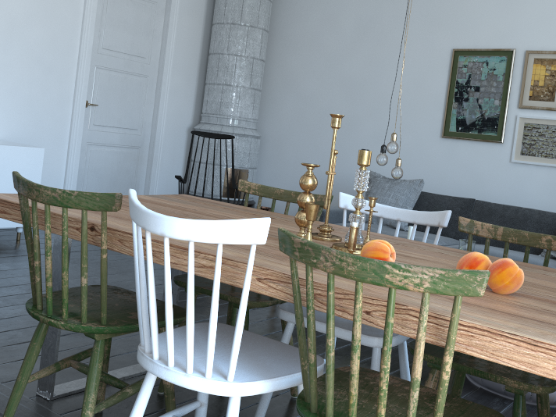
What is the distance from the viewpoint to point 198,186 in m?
7.11

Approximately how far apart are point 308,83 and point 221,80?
0.91m

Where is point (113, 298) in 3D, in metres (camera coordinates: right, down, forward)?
(-0.53, 0.29, 2.24)

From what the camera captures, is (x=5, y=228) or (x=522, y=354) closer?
(x=522, y=354)

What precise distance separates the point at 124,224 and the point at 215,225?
564mm

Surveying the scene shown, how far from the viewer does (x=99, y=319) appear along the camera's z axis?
6.51 ft

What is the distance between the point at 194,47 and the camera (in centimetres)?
720

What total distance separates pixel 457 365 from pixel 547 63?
4.46 metres

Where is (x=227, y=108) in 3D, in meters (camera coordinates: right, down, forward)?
(-0.52, -1.03, 7.01)

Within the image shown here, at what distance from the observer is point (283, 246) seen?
4.94ft

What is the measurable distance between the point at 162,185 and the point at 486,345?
6.06 m

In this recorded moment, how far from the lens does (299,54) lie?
7188 mm

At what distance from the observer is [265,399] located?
2435 millimetres

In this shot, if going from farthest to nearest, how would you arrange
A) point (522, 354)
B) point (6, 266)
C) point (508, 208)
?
1. point (508, 208)
2. point (6, 266)
3. point (522, 354)

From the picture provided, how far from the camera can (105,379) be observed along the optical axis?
2.14 meters

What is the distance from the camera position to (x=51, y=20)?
18.8ft

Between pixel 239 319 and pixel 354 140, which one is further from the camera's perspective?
pixel 354 140

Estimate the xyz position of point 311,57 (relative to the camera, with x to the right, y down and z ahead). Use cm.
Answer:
(36, -158, 710)

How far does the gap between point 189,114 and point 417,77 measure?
2.43 meters

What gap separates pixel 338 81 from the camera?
22.7 ft

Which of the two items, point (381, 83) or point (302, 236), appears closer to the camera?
point (302, 236)

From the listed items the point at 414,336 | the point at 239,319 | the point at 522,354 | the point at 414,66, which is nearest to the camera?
the point at 522,354

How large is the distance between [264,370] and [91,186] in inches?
199
